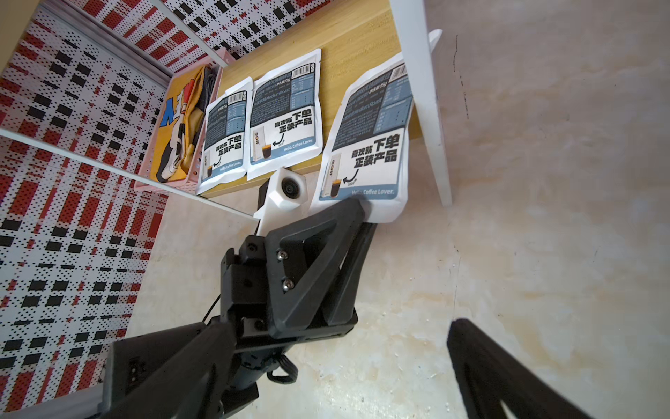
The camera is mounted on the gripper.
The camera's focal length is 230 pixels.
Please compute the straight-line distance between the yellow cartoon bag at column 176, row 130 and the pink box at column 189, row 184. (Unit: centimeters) 16.6
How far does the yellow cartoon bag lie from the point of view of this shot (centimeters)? 58.6
